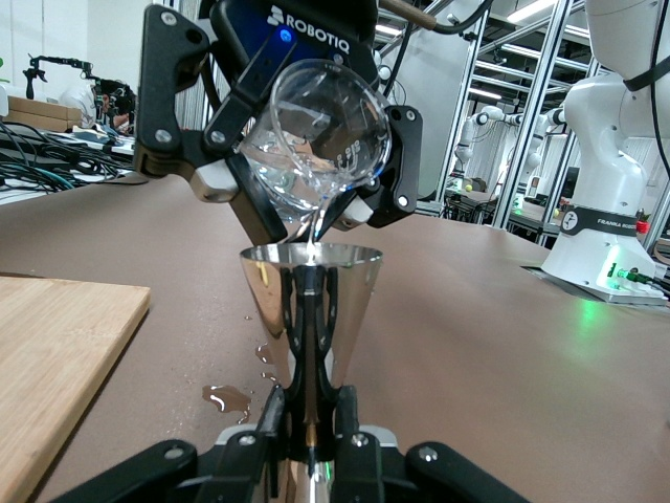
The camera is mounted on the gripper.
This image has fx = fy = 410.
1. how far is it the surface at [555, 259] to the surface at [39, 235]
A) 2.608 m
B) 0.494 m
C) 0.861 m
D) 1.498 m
C
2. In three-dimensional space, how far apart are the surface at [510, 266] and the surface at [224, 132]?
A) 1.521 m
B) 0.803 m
B
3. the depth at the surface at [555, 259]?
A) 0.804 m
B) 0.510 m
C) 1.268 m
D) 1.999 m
A
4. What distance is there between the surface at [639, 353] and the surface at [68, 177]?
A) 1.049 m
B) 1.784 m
A
